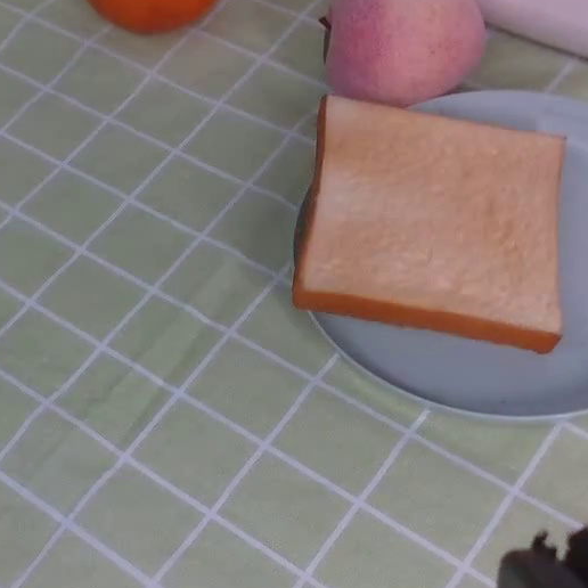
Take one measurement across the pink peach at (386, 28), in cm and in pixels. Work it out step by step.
Real size ≈ 7.5 cm
Edges: (330, 26), (485, 34)
Size in pixels = √((485 - 330)² + (34 - 26)²) = 155 px
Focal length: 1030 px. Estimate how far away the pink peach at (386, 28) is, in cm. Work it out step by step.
Depth = focal length × real size / size in pixels = 1030 × 7.5 / 155 = 49.8 cm
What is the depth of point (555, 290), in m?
0.44
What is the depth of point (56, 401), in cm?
48.3
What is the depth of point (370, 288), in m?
0.45
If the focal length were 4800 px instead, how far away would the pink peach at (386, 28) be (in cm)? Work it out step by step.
Depth = focal length × real size / size in pixels = 4800 × 7.5 / 155 = 232.3 cm
